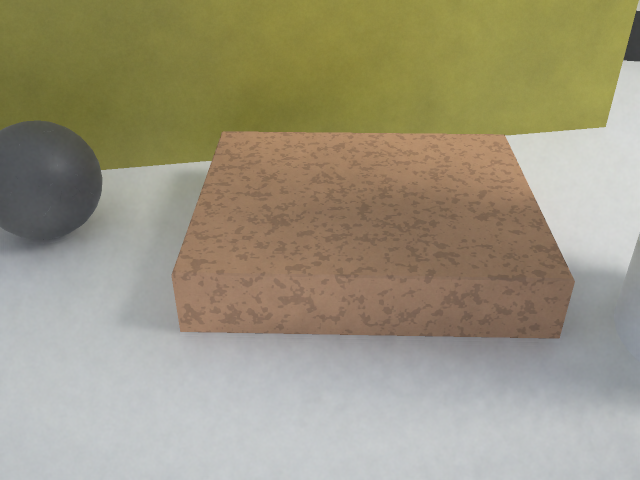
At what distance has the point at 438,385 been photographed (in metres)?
0.245

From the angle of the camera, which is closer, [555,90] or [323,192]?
[323,192]

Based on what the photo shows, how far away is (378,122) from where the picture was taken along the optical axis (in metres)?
0.402

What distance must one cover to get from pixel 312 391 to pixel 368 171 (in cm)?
12.1

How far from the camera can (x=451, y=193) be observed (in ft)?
0.991

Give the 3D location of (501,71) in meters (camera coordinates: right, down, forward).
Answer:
(0.110, -0.102, 0.399)

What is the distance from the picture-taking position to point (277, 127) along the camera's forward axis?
39.2cm

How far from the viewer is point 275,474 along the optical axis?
0.699 feet

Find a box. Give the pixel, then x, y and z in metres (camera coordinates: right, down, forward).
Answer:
(369,239), at (0.020, 0.000, 0.271)

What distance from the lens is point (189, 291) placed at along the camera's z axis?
0.257 meters

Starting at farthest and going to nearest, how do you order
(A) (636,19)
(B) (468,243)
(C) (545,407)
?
1. (A) (636,19)
2. (B) (468,243)
3. (C) (545,407)

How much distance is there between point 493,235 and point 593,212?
0.103m

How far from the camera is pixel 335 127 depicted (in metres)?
0.399

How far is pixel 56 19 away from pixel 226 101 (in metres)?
0.096

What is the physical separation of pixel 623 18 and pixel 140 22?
0.280m

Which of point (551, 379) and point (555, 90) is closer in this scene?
point (551, 379)

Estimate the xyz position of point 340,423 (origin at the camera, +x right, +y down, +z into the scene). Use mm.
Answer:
(7, 64, 230)

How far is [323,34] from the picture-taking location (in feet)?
1.200
